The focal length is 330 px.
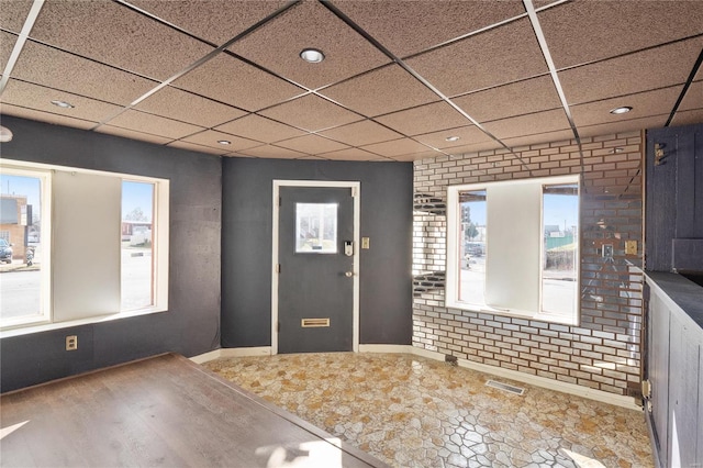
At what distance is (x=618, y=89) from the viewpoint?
6.99 feet

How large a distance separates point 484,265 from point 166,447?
3529 mm

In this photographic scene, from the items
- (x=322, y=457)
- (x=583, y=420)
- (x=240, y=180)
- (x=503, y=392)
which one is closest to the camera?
(x=322, y=457)

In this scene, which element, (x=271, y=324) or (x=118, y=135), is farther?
(x=271, y=324)

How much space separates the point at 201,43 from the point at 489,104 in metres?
1.91

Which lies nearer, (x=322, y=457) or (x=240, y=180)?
(x=322, y=457)

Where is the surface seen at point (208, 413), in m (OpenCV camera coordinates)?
(-1.02, 1.28, 2.39)

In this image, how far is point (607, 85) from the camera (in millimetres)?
2064

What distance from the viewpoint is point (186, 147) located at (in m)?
3.91

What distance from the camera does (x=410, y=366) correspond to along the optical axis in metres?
4.05

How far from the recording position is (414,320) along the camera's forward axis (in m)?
4.47

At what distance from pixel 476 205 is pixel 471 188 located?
0.23 metres

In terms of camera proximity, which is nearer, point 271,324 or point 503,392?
point 503,392

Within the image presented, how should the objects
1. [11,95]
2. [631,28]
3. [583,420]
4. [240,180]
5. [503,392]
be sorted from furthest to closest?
[240,180]
[503,392]
[583,420]
[11,95]
[631,28]

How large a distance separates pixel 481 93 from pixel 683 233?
2.27 m

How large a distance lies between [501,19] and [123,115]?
9.47 ft

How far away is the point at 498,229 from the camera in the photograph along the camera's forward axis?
3908 millimetres

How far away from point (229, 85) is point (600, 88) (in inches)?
93.1

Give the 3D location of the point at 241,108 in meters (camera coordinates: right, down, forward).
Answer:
(-0.85, -0.97, 2.58)

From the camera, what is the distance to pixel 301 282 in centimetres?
450

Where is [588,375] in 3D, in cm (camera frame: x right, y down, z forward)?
(233, 139, 329)

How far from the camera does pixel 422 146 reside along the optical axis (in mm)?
3678

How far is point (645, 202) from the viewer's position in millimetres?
3016
